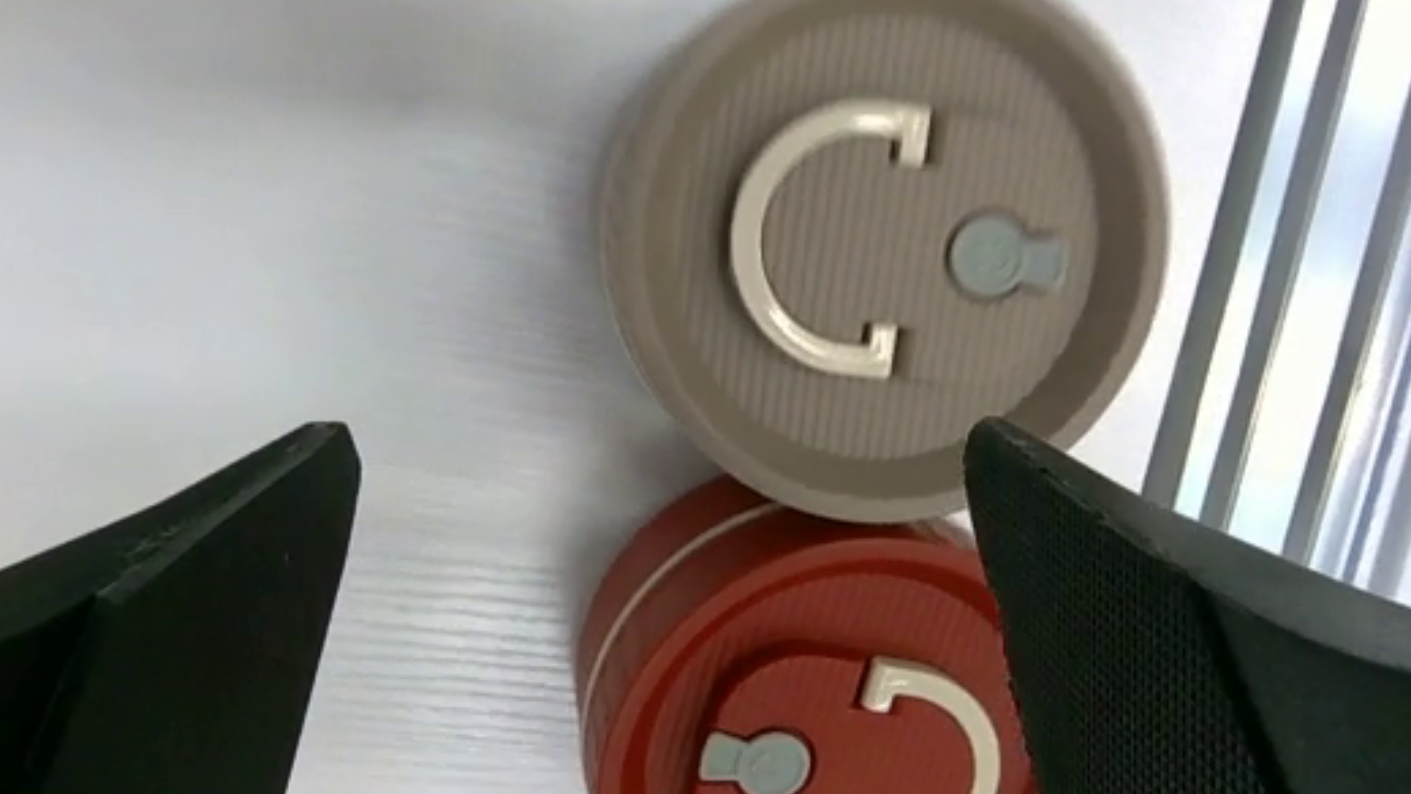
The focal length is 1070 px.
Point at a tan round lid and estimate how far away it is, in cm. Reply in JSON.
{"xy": [887, 213], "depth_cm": 21.4}
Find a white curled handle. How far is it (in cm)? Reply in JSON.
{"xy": [893, 121], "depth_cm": 21.1}
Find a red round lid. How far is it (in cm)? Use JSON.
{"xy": [808, 765], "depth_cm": 23.1}
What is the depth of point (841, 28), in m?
0.212
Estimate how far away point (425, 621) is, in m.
0.278
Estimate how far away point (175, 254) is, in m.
0.253
